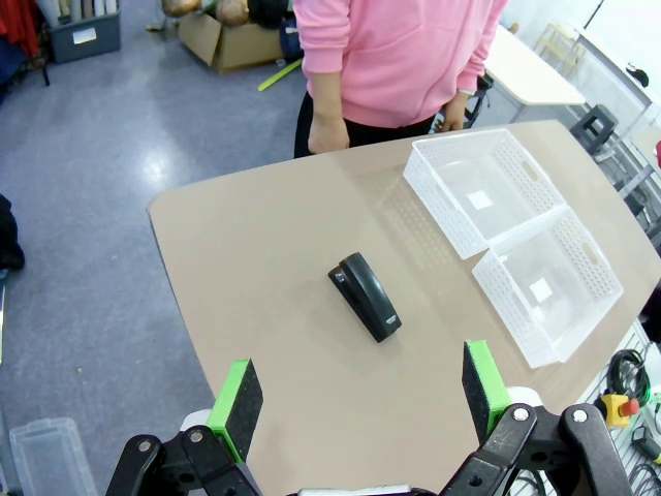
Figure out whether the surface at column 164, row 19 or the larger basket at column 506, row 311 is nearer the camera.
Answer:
the larger basket at column 506, row 311
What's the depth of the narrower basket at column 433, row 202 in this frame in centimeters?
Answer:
61.4 cm
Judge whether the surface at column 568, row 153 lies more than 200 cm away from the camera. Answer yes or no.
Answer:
no
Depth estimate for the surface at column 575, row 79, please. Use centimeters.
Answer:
320.3 cm
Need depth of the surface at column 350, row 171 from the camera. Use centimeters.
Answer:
63.5 cm
